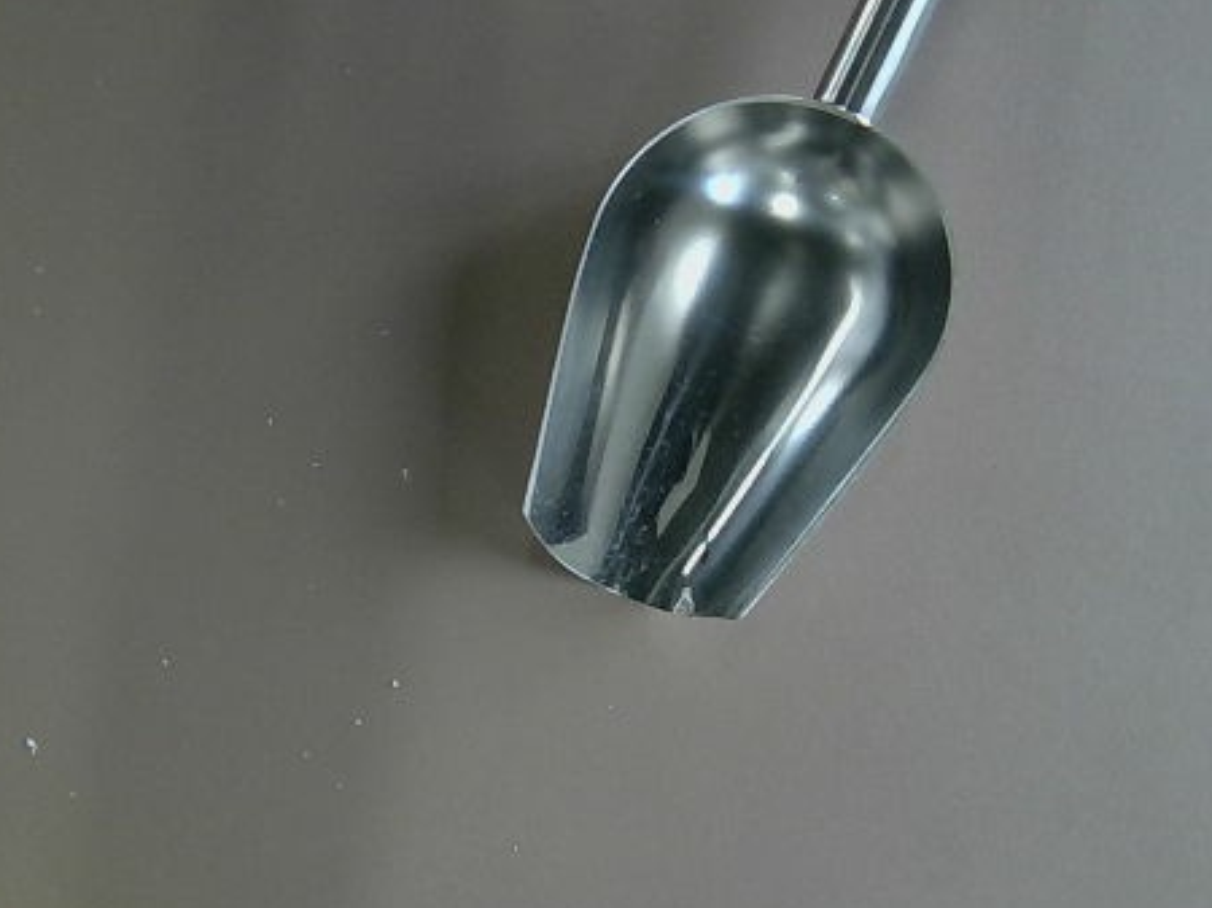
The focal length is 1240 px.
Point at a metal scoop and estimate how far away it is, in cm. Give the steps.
Position in the image: (760, 295)
Opposite edges: (632, 163), (946, 242)
Size in pixels = √((946 − 632)² + (242 − 163)²) = 324 px
True size ≈ 8.4 cm
Distance from the camera = focal length × true size / size in pixels = 1240 × 8.4 / 324 = 32.1 cm
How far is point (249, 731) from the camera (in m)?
0.379
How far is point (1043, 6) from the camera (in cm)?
36.3
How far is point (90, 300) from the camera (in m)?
0.375
